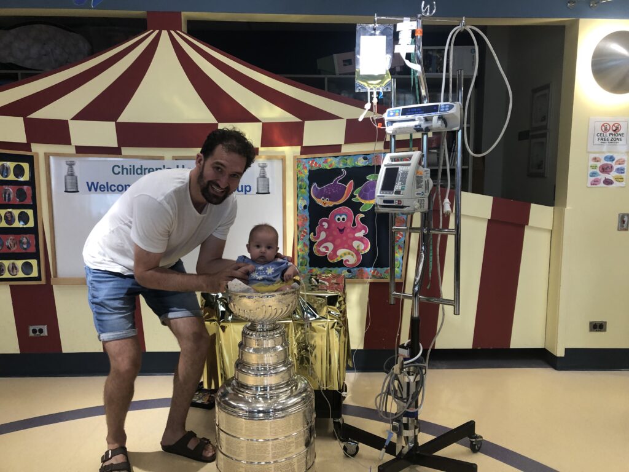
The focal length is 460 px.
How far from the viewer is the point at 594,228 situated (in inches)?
118

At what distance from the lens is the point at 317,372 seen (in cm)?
225

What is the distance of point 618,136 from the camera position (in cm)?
290

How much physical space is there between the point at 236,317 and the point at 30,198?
5.34 feet

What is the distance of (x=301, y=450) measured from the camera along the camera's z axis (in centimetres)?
171

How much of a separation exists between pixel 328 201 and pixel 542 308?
1629 mm

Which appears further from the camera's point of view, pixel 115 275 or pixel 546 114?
pixel 546 114

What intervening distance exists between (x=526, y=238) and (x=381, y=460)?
71.0 inches

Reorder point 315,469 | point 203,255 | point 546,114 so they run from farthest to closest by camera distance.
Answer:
point 546,114 → point 203,255 → point 315,469

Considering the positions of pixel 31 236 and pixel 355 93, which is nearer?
pixel 31 236

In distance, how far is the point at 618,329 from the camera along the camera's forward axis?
3070mm

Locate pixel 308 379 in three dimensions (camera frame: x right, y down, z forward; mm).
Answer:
(-29, 708, 2285)

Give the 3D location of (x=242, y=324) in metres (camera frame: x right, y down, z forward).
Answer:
(-0.36, 0.44, 2.30)

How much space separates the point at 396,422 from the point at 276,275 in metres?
0.81

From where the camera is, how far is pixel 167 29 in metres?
2.85

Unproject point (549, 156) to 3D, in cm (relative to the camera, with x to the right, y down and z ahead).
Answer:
(186, -63, 366)

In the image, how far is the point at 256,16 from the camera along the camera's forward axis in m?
2.83

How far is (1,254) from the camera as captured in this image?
2.91 m

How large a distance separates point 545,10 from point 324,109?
146 centimetres

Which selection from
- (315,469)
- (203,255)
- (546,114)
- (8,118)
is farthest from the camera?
(546,114)

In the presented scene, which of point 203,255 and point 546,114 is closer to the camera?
point 203,255

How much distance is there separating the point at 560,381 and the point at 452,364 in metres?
0.66

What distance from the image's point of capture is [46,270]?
2.95 meters
